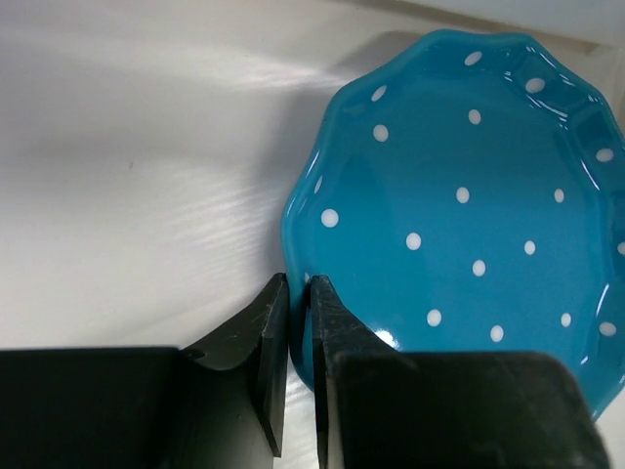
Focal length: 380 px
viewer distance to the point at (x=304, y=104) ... 16.0 centimeters
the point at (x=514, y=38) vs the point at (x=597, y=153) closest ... The point at (x=514, y=38)
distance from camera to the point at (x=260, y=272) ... 15.4 centimeters
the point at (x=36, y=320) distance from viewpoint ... 12.9 centimeters
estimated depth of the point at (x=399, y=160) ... 16.0 centimeters
